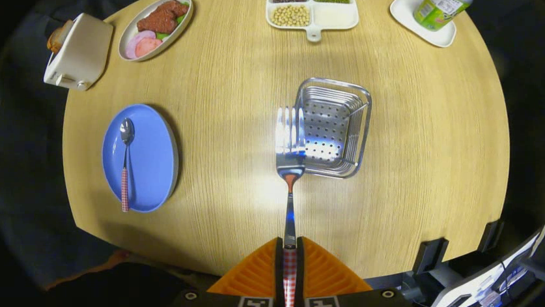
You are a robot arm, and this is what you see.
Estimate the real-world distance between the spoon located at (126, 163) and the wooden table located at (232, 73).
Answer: 0.281 m
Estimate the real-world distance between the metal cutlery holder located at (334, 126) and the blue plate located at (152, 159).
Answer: 0.305 m
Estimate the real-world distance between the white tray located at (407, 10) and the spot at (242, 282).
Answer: 0.478 m
